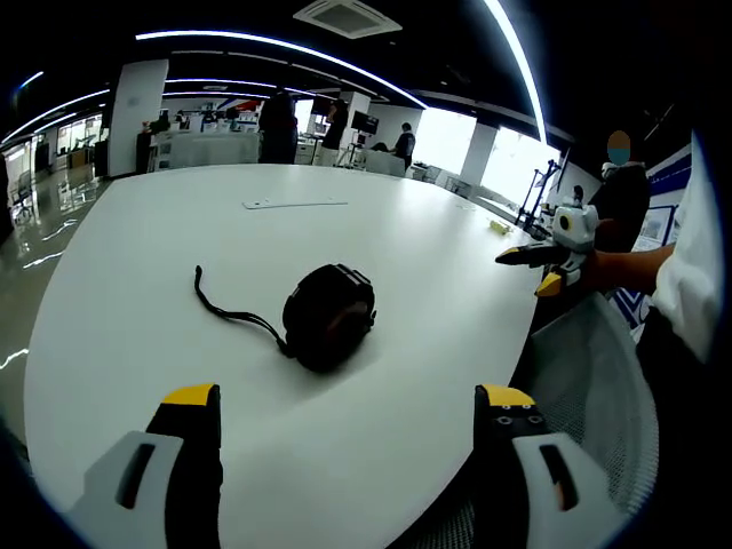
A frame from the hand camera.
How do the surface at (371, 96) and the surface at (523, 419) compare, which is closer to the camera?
The surface at (523, 419)
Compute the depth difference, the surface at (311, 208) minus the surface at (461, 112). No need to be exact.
-425 centimeters
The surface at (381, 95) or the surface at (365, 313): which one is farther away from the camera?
The surface at (381, 95)
